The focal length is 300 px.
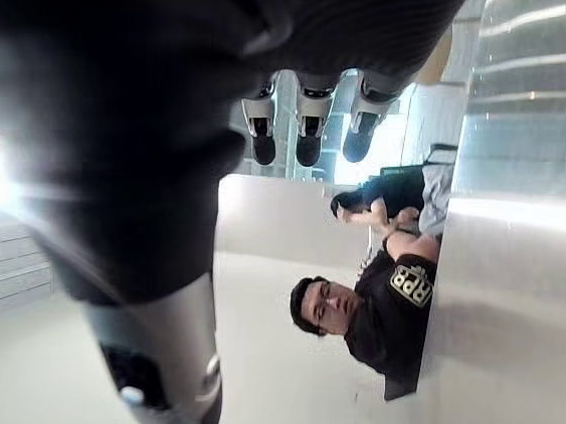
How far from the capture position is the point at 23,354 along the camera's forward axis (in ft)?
3.651

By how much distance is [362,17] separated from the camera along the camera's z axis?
70 mm

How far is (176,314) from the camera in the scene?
2.69 inches

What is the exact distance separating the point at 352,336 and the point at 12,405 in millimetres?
1149

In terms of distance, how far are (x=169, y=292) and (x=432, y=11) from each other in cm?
8.7

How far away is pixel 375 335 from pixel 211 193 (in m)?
0.952

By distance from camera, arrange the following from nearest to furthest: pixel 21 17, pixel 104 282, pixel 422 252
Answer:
pixel 21 17 → pixel 104 282 → pixel 422 252

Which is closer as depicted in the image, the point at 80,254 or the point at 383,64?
the point at 80,254

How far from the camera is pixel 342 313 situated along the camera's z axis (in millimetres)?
942

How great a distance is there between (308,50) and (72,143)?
2.31 inches

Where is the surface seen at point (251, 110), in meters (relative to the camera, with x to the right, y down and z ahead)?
(-0.018, -0.058, 0.175)

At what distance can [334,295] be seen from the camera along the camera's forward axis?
95.8cm

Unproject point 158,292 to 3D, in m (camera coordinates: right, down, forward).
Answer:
(-0.027, 0.018, 0.064)

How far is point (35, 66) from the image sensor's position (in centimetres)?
4.1

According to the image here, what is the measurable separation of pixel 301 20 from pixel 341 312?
95.9cm

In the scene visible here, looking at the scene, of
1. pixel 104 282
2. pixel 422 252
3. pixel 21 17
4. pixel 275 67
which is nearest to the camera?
pixel 21 17

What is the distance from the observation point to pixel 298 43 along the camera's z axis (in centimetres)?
7.5

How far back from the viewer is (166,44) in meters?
0.045

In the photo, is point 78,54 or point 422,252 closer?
point 78,54

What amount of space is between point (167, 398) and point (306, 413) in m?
1.258

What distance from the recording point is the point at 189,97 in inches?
1.99

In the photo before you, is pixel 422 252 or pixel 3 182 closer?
pixel 3 182

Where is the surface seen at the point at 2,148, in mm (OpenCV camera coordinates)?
(-47, -11, 49)
